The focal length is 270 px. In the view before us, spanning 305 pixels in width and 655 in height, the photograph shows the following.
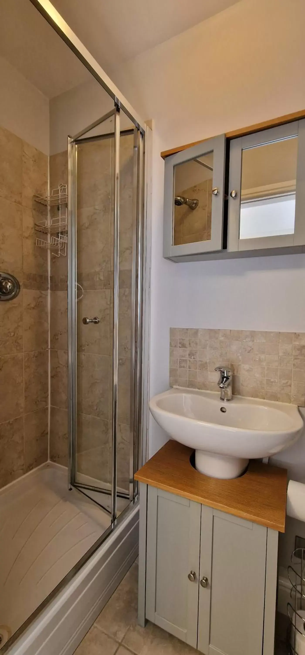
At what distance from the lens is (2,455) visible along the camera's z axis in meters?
1.58

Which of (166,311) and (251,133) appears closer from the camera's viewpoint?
(251,133)

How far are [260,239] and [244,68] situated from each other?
77cm

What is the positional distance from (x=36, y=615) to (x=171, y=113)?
2064 mm

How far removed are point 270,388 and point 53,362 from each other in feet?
4.40

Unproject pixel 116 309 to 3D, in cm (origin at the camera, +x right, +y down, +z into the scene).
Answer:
(-18, -9, 135)

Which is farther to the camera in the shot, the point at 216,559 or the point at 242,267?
the point at 242,267

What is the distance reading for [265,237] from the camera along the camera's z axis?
102 centimetres

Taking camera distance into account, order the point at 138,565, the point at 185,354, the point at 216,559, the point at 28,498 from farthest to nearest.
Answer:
the point at 28,498
the point at 185,354
the point at 138,565
the point at 216,559

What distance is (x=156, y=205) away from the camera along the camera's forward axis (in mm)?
1411

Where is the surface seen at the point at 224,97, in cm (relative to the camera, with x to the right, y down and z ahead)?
(32, -101, 121)

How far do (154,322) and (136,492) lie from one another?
903 millimetres

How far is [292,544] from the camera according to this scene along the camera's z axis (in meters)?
1.12

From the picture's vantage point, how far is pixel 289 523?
44.1 inches

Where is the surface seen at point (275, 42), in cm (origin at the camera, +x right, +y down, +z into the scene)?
(49, -113, 109)

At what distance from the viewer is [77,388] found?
5.41 feet

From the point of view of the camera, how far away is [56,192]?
1.72 metres

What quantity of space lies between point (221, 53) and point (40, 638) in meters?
2.26

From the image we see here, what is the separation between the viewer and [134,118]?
4.39 feet

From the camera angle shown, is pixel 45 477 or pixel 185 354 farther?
pixel 45 477

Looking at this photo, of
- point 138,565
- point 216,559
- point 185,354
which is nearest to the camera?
point 216,559

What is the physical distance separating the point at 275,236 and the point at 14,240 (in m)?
1.38

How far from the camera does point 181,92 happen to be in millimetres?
1311
